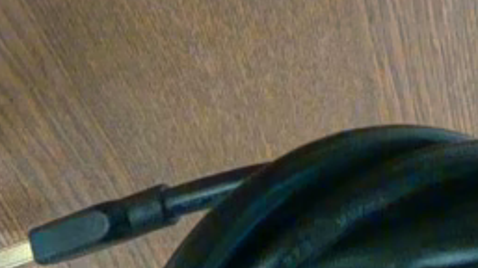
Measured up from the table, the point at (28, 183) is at 0mm.
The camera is 240mm above the table.
